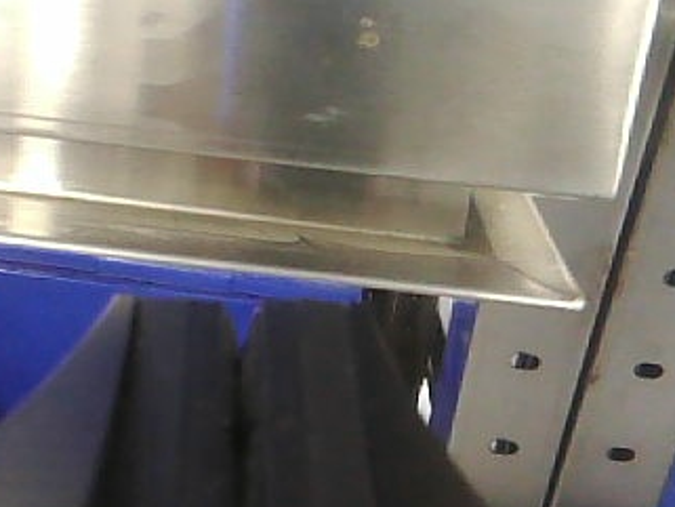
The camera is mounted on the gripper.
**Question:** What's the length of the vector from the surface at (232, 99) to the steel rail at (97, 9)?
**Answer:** Somewhere around 4.1 centimetres.

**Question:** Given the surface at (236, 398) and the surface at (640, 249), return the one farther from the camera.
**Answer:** I'd go with the surface at (640, 249).

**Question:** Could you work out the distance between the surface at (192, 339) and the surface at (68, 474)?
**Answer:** About 3.1 centimetres apart.

